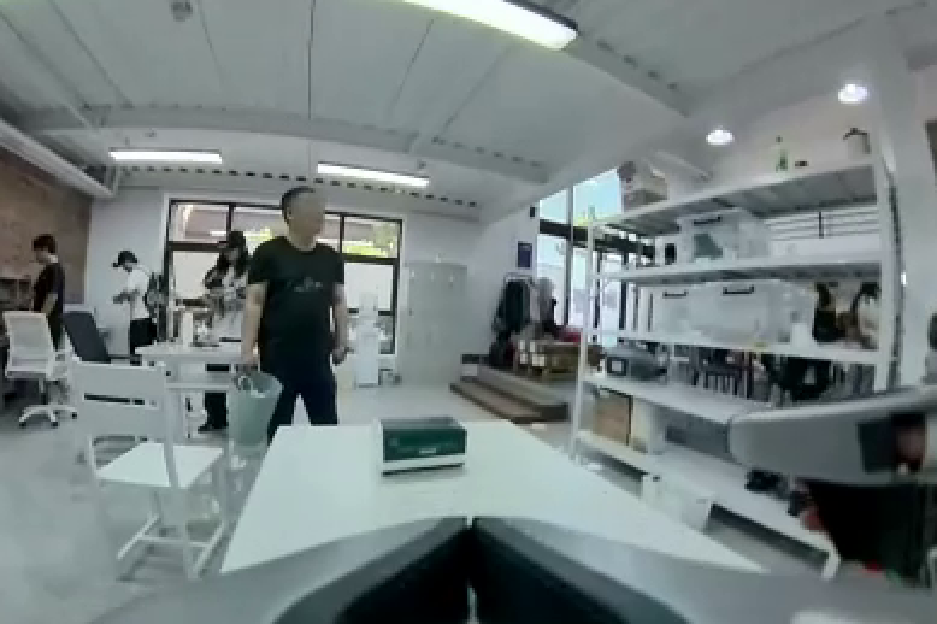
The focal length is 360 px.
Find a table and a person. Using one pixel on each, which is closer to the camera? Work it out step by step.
Table: pixel (314, 487), depth ≈ 52.3 cm
Person: pixel (297, 312), depth ≈ 159.1 cm
Depths: 52.3 < 159.1
Closer to the camera: table
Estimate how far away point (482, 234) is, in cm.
545.6
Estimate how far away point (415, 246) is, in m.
5.098
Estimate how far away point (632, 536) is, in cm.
42.7
